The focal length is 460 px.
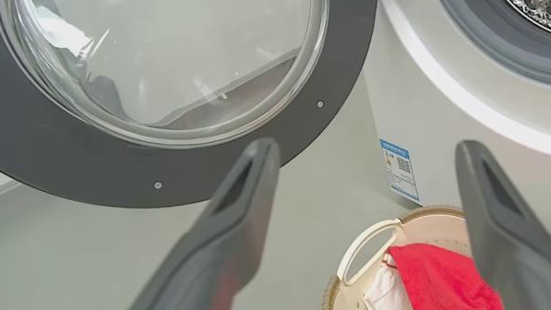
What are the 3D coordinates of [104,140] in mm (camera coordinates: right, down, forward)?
(-168, -15, 479)

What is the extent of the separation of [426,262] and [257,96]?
0.277m

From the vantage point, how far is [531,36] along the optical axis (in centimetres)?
47.2

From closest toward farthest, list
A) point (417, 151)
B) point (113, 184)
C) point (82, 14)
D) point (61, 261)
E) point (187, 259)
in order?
point (187, 259), point (82, 14), point (113, 184), point (417, 151), point (61, 261)

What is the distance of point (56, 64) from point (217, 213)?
361 mm

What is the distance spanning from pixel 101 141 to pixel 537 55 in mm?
462

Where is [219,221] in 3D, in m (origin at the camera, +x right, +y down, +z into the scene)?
(-0.011, 0.013, 0.090)

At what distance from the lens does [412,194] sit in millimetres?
740

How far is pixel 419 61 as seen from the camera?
57.1 centimetres

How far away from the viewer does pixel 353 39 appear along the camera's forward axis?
1.783 ft

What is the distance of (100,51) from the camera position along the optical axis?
1.343 ft

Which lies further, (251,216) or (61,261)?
(61,261)

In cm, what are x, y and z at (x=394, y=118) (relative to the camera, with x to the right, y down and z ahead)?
(18.1, -5.7, 67.3)

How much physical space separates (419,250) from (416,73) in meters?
0.233

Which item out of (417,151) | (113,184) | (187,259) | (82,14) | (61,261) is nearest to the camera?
(187,259)

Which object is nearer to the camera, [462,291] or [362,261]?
[462,291]

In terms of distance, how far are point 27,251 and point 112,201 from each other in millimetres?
658

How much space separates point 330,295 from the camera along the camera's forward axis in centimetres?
50.3

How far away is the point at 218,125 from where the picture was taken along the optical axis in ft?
1.425

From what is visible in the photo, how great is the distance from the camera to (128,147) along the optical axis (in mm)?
490

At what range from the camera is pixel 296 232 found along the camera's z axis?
85.7 centimetres

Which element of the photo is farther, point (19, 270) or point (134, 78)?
point (19, 270)

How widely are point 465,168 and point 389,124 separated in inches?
24.00
